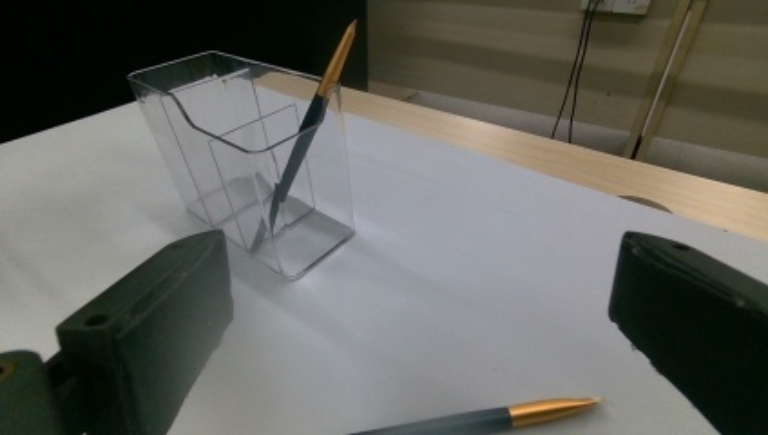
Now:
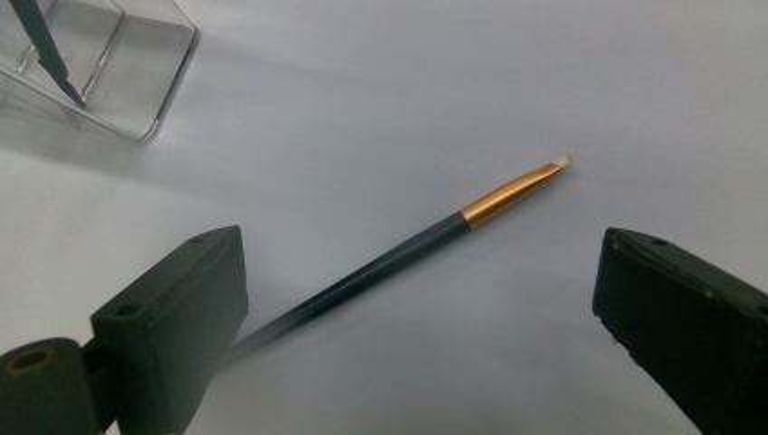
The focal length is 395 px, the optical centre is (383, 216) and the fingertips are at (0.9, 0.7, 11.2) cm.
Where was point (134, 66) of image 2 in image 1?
[305, 237]
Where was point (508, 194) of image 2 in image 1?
[549, 407]
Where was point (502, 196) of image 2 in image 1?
[545, 407]
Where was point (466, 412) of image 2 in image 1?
out of view
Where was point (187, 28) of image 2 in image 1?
[349, 228]
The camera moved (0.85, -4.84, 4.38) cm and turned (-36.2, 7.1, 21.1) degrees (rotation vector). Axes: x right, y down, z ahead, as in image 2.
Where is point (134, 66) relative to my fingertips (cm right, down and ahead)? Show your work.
Same point in image 1: (305, 237)
Lens distortion: small
Corrected for the turn = (305, 237) rotated by (36.2, -7.1, -21.1) degrees = (198, 7)
Disparity in x = 198 - 134 = 64 px
Pixels from centre = 198 - 383 = -185 px
Depth = (focal length × move right - pixels from centre × move ahead) / disparity = (395 × 0.85 - (-185) × 4.38) / 64 = (335.75 - (-810.3)) / 64 = 1146.05 / 64 = 17.9 cm
Right of the camera = (x - centre x) × depth / focal length = (134 - 383) × 17.9 / 395 = -11.3 cm
Down from the camera = (y - centre y) × depth / focal length = (66 - 216) × 17.9 / 395 = -6.8 cm
Offset = (right, down, depth) - fingertips = (-11.3, -6.8, 17.9) - (0.9, 0.7, 11.2) = (-12.2, -7.5, 6.7) cm
Would closing now pinch that exact spot? no
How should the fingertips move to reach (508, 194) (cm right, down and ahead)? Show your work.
Same point in image 1: (549, 407)
Lens distortion: small
Corrected for the turn = (549, 407) rotated by (36.2, -7.1, -21.1) degrees = (495, 89)
Disparity in y = 89 - 194 = -105 px
Pixels from centre = 89 - 216 = -127 px
Depth = (focal length × move down - pixels from centre × move ahead) / disparity = (395 × (-4.84) - (-127) × 4.38) / (-105) = (-1911.8 - (-556.26)) / (-105) = -1355.54 / (-105) = 12.9 cm
Right of the camera = (x - centre x) × depth / focal length = (508 - 383) × 12.9 / 395 = 4.1 cm
Down from the camera = (y - centre y) × depth / focal length = (194 - 216) × 12.9 / 395 = -0.7 cm
Offset = (right, down, depth) - fingertips = (4.1, -0.7, 12.9) - (0.9, 0.7, 11.2) = (3.2, -1.4, 1.7) cm
Would closing now pinch that exact spot? no
